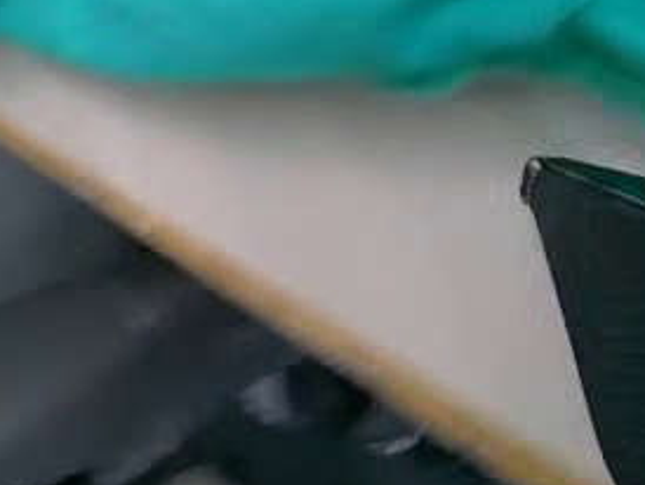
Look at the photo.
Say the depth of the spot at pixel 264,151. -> 16.1 cm, roughly.
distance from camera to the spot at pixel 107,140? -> 18.6 cm, roughly.
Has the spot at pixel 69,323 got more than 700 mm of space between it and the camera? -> No
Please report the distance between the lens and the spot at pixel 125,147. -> Approximately 18.3 cm.
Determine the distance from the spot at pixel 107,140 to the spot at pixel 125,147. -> It's about 0.6 cm.
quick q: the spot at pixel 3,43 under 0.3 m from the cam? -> Yes
